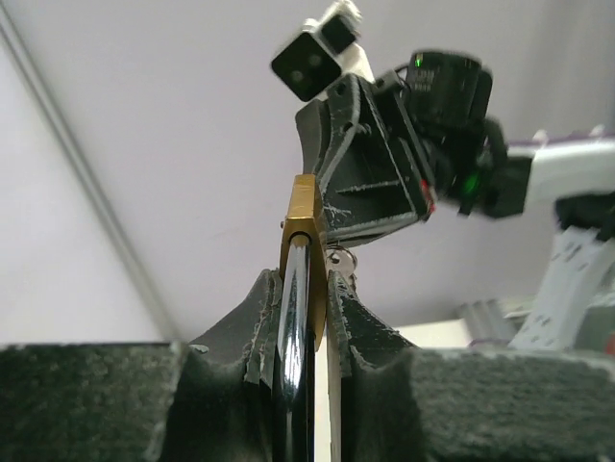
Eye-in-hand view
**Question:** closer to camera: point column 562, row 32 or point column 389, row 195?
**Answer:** Point column 389, row 195.

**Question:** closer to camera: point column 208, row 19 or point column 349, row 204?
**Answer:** Point column 349, row 204.

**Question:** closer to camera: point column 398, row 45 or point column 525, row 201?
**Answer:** Point column 525, row 201.

